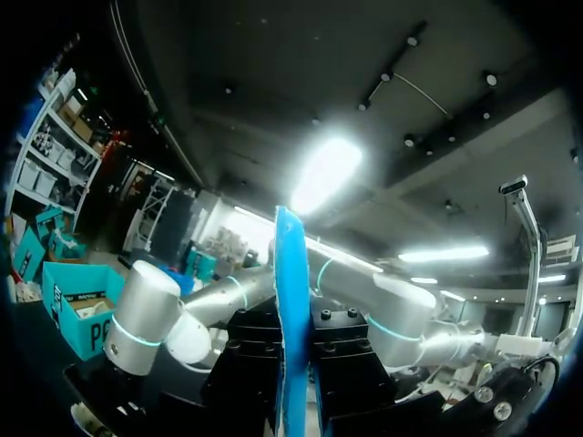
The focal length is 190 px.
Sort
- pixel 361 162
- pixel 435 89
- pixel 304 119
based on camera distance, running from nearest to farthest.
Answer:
1. pixel 435 89
2. pixel 304 119
3. pixel 361 162

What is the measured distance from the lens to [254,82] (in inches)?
84.99

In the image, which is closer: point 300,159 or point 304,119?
point 304,119

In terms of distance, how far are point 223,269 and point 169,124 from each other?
4544 mm

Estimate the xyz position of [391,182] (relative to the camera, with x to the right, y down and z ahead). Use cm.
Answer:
(153.1, -68.7, 283.2)

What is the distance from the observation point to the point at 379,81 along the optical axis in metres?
1.514

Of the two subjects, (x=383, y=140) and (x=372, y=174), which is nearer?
(x=383, y=140)

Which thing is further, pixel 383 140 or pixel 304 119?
pixel 304 119

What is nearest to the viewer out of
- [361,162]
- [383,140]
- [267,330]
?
[267,330]

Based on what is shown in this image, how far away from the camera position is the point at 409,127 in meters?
1.911

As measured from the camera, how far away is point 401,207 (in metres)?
3.251

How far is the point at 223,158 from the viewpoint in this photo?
16.119ft

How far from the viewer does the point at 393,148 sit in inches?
94.38

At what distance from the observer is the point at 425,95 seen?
53.34 inches

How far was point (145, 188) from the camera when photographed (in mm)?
3441

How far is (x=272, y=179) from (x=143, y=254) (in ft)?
13.506

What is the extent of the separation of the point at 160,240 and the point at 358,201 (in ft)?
11.776

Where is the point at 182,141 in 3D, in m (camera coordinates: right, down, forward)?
(-2.529, -1.833, 3.413)

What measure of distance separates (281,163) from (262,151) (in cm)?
49.4

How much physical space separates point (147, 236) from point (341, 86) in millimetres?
4504

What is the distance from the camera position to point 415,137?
1.996m

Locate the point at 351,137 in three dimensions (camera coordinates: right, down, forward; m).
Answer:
(0.800, -1.290, 2.586)

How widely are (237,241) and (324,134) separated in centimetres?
467.1
